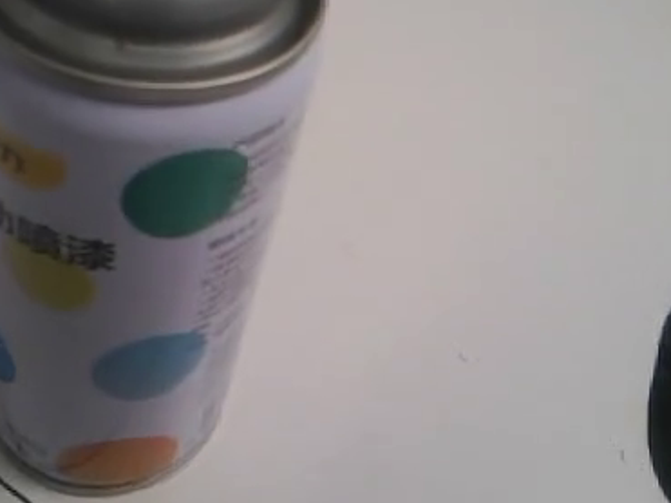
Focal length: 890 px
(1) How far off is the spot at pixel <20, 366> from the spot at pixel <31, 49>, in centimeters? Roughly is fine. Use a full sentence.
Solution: The straight-line distance between the spot at pixel <31, 49> and the spot at pixel <20, 366> is 8 centimeters.
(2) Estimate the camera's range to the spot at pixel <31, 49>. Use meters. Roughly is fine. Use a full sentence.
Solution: The spot at pixel <31, 49> appears at a camera distance of 0.12 meters.
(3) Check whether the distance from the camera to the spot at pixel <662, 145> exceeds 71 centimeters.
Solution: nope
